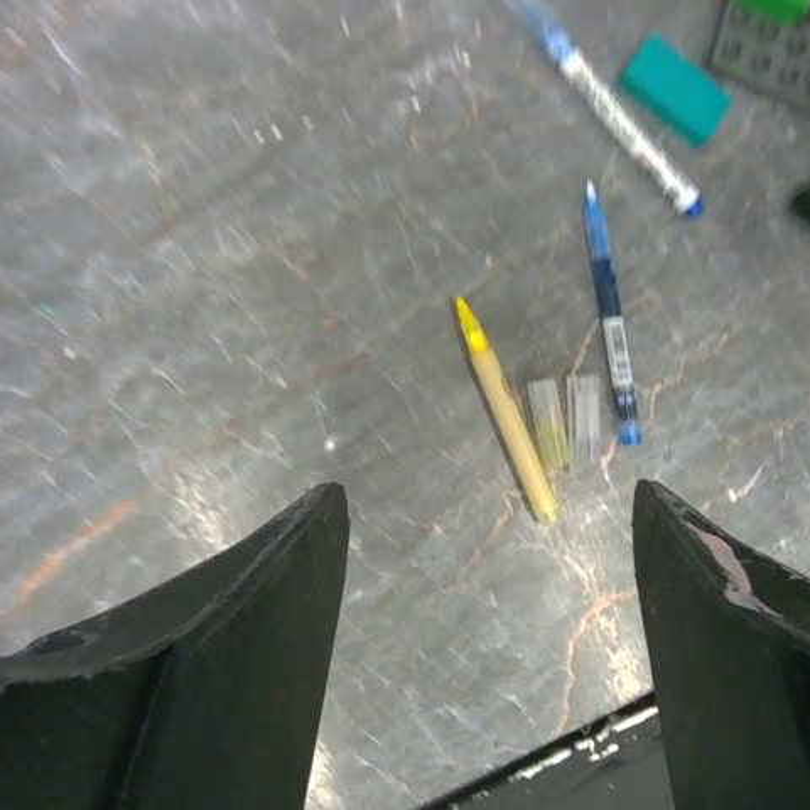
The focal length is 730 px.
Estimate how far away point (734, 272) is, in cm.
35.0
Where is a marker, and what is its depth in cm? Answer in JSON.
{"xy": [577, 75], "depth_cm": 32.9}
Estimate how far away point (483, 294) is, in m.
0.32
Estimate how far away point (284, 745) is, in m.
0.10
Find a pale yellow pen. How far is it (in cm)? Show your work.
Pixel: (503, 405)
Opposite edges: (458, 297), (551, 522)
Span in pixels = √((551 - 458)² + (522 - 297)²) = 243 px
Actual span ≈ 10.5 cm
Distance from the camera = focal length · actual span / span in pixels = 730 · 10.5 / 243 = 31.5 cm
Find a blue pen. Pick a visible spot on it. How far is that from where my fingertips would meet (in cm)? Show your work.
Where the fingertips would meet: pixel (487, 498), depth ≈ 14.9 cm
Blue pen: pixel (608, 291), depth ≈ 32.7 cm
Ahead = object depth - fingertip depth = 32.7 - 14.9 = 17.8 cm
Right of the fingertips ≈ 5.2 cm
Down from the fingertips ≈ -7.1 cm
Straight-line distance = √(ahead² + right² + down²) = √(17.8² + 5.2² + (-7.1)²) = 19.9 cm
